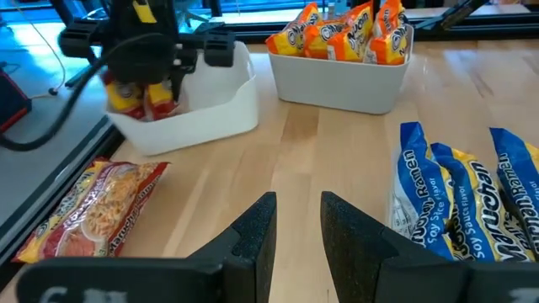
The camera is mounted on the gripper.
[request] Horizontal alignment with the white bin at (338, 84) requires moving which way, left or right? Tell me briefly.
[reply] Hmm, right.
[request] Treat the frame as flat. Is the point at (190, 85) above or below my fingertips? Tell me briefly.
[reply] The point at (190, 85) appears above the fingertips in the frame.
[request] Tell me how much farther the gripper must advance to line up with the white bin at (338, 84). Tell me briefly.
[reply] Estimated 29.1 centimeters.
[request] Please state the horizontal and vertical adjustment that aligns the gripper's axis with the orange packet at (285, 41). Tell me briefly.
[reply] Go 0.7 centimeters right and 7.3 centimeters up.
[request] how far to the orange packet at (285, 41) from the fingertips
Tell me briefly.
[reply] roughly 32.6 centimeters
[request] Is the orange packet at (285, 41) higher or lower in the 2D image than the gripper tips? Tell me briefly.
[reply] In the 2D image, the orange packet at (285, 41) appears higher than the gripper tips.
